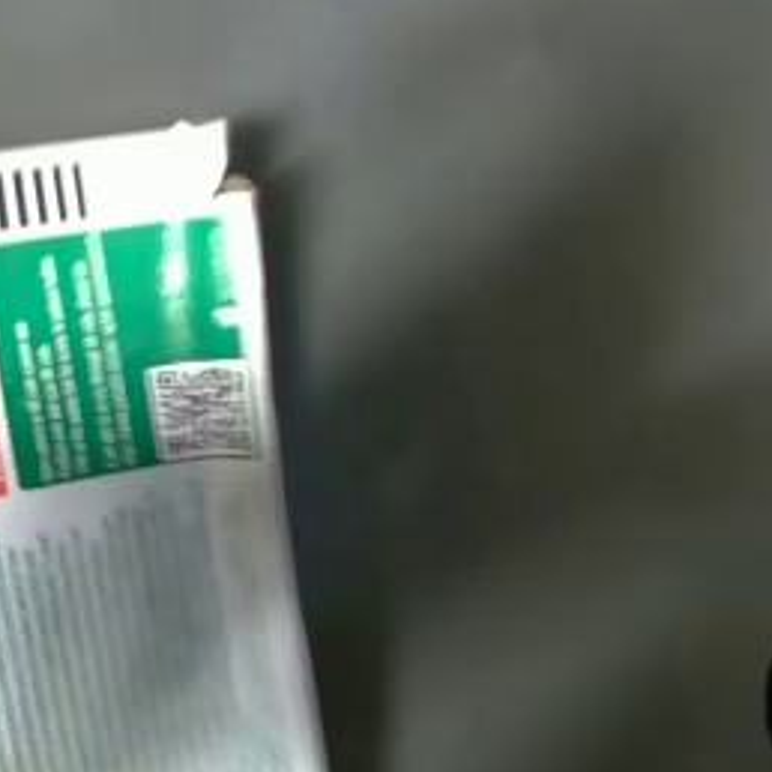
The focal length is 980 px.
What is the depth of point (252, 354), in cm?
13.7
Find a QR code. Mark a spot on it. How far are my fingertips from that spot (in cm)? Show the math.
Where the fingertips would meet: at (297, 656), depth ≈ 9.5 cm
QR code: at (195, 390), depth ≈ 13.5 cm
Forward = object depth - fingertip depth = 13.5 - 9.5 = 4.0 cm
Right of the fingertips ≈ -1.4 cm
Down from the fingertips ≈ -2.3 cm
Distance = sqrt(forward^2 + right^2 + down^2) = sqrt(4.0^2 + (-1.4)^2 + (-2.3)^2) = 4.8 cm
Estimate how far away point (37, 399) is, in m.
0.129
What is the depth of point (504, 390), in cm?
17.0
